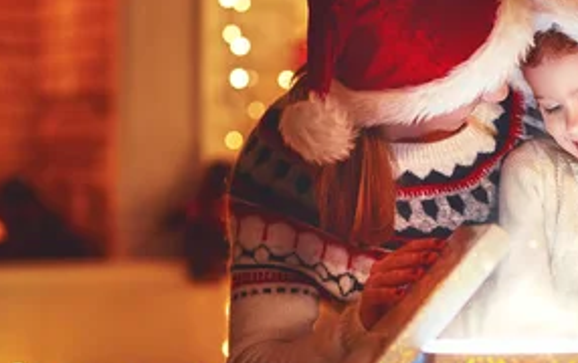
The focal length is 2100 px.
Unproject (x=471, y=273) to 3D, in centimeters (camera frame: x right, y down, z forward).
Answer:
(19, 9, 214)

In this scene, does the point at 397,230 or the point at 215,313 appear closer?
the point at 397,230

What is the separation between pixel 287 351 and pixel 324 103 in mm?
282

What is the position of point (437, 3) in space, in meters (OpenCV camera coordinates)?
(0.17, -0.20, 2.34)

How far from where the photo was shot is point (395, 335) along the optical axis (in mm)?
2112

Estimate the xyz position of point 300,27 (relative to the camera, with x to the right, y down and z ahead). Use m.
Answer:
(0.03, -0.40, 5.38)

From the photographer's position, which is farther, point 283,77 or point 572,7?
point 283,77

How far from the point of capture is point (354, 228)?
7.87 ft

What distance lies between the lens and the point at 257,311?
7.90ft

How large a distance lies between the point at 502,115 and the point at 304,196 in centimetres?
25

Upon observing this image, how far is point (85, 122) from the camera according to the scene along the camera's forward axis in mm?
5499

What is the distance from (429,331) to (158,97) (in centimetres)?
325

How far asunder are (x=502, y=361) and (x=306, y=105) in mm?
400

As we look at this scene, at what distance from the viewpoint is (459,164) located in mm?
2421

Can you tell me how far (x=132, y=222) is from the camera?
529 cm

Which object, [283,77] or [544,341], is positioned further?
[283,77]

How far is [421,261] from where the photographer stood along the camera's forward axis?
2.26 m

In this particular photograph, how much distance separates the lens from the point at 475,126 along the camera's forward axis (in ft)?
7.99

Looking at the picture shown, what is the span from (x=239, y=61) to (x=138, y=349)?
0.86 meters

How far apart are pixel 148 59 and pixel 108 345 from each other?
0.80 m

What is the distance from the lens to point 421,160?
241 centimetres
